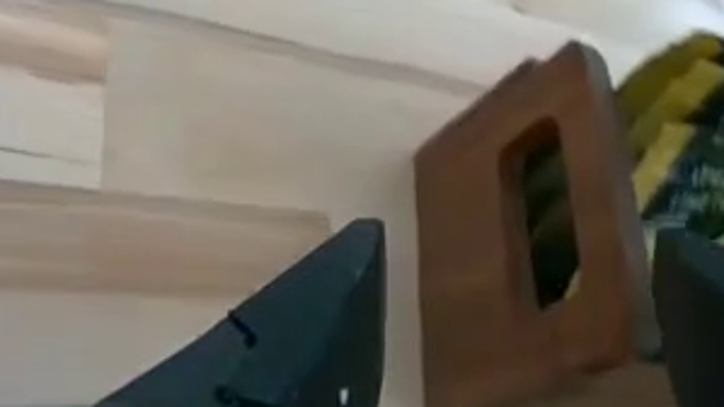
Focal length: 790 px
1. Tell me if the spot at pixel (32, 180) is beyond 30 centimetres from the camera. True or false?
False.
2. Of the two, the spot at pixel (688, 141) and the spot at pixel (202, 345), which is closest to the camera? Answer in a sentence.
Between the spot at pixel (688, 141) and the spot at pixel (202, 345), the lens is nearest to the spot at pixel (202, 345).
3. The spot at pixel (555, 10) or the spot at pixel (475, 270), which one's closer? Answer in a sentence.
Looking at the spot at pixel (475, 270) and the spot at pixel (555, 10), what sits nearer the lens is the spot at pixel (475, 270).
4. depth from camera for the spot at pixel (531, 110)
Answer in a sentence.
In camera coordinates, the spot at pixel (531, 110) has a depth of 17.1 centimetres.
